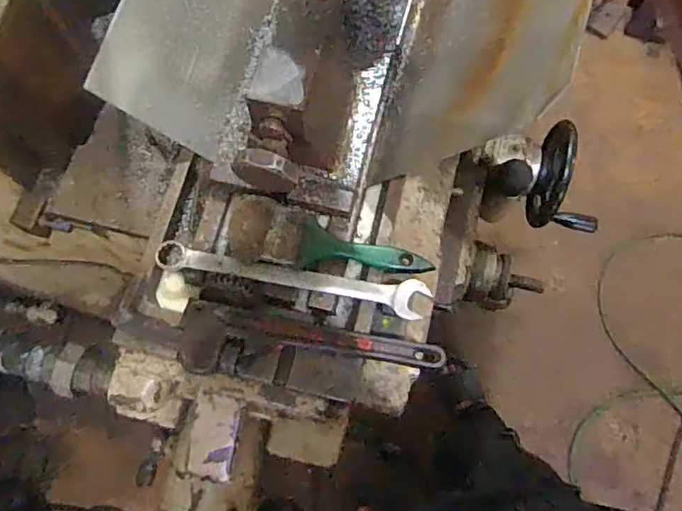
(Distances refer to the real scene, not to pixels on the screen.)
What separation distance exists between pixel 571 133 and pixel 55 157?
769 millimetres

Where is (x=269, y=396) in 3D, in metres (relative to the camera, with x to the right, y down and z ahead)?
(-0.073, 0.142, 0.559)

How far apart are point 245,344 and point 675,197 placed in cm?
167.1

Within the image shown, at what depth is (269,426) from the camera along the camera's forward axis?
0.607 m

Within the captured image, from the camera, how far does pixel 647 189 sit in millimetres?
1758

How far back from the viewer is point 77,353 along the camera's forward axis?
23.45 inches

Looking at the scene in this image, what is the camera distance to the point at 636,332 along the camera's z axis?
164.3 centimetres

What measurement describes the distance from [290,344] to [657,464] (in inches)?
57.91

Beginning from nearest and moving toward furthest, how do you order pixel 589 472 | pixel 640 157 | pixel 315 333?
pixel 315 333 → pixel 589 472 → pixel 640 157

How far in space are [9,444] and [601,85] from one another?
2090 millimetres

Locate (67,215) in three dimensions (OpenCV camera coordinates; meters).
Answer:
(-0.396, -0.058, 0.804)

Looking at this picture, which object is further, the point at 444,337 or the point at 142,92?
the point at 444,337

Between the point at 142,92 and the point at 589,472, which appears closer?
the point at 142,92

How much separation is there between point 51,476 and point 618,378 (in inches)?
66.41

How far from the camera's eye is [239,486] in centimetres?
59.5

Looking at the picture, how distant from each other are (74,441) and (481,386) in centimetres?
123.5

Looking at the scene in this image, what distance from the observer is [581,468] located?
157.3cm

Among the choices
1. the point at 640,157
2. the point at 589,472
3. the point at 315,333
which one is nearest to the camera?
the point at 315,333

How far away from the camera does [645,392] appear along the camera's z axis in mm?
1614

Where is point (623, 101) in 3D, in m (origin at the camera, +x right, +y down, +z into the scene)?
(0.867, -0.472, 1.697)

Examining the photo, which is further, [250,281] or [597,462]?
[597,462]

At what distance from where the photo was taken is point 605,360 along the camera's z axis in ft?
5.389

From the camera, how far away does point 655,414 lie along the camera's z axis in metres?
1.597
